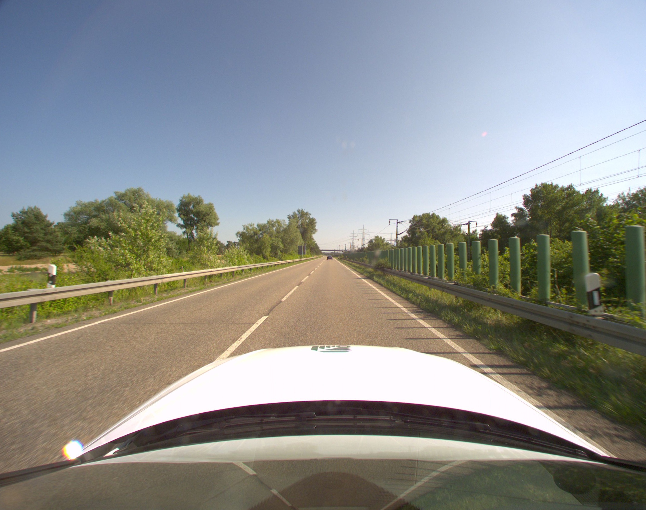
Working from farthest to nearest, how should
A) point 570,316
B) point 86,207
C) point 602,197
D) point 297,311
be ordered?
point 602,197 → point 86,207 → point 297,311 → point 570,316

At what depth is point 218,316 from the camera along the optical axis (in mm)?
6017

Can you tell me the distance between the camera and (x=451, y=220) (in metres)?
43.5

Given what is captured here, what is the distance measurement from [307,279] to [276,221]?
49560 mm

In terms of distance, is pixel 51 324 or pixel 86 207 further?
pixel 86 207

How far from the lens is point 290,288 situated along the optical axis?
11.0 meters

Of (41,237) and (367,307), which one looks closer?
(367,307)

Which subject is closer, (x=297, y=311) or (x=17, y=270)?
(x=297, y=311)

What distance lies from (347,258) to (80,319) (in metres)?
47.2

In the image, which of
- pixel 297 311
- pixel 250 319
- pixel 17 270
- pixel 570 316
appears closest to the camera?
pixel 570 316

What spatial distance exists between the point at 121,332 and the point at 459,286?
339 inches

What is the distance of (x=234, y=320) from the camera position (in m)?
5.78

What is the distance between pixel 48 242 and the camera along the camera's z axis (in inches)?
2357

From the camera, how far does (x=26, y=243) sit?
5613cm

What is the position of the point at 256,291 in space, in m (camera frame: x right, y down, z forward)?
(-3.06, 1.59, 10.39)

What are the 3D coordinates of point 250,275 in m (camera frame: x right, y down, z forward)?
(-5.74, 1.64, 18.00)

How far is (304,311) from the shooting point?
6.55m

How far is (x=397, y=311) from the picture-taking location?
252 inches

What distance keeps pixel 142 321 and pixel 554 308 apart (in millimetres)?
8409

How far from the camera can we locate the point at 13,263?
53864 millimetres

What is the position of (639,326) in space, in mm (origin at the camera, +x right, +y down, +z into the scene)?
(3562, 826, 2760)

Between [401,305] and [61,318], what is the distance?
9.26 metres

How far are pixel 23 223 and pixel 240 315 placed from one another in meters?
86.2
